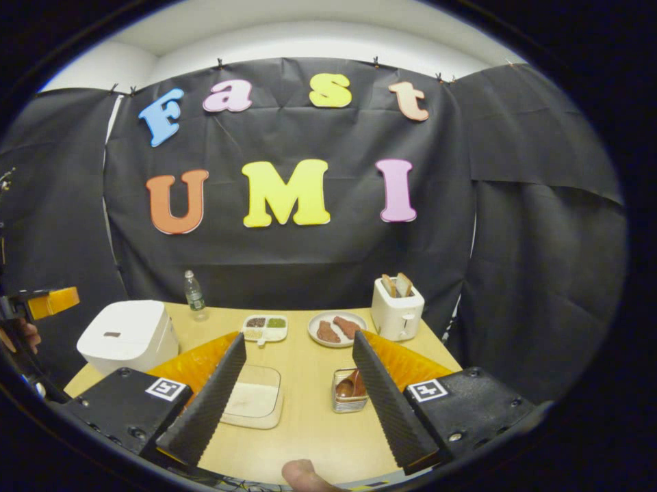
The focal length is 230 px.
est. distance point (x=315, y=341) to point (x=429, y=135) (inches): 45.4
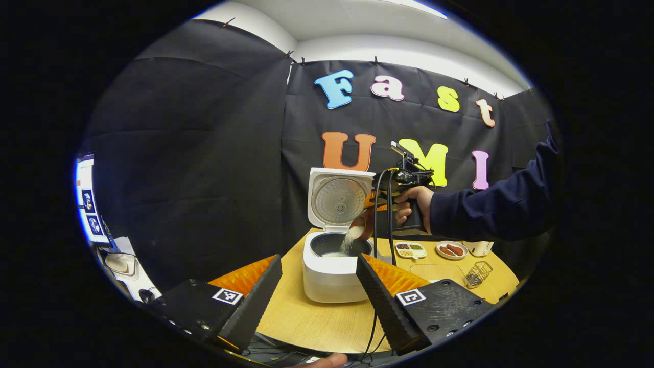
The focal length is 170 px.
est. distance point (x=248, y=101) to point (x=404, y=198) (inches): 32.3
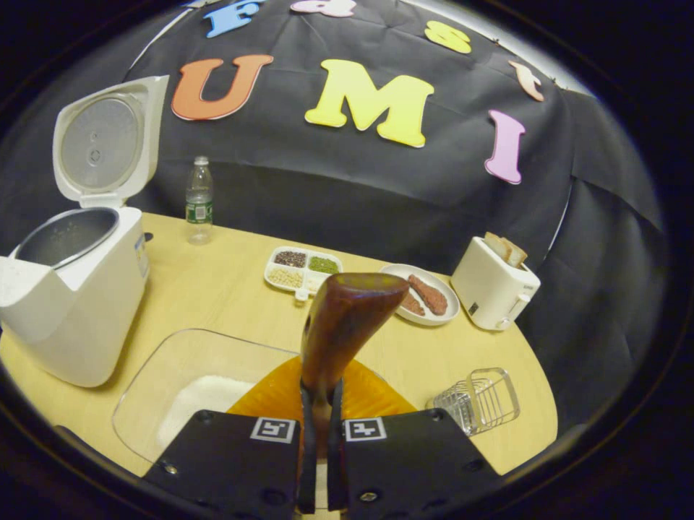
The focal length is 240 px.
est. distance point (x=199, y=249) to point (x=457, y=220) (inches): 29.6
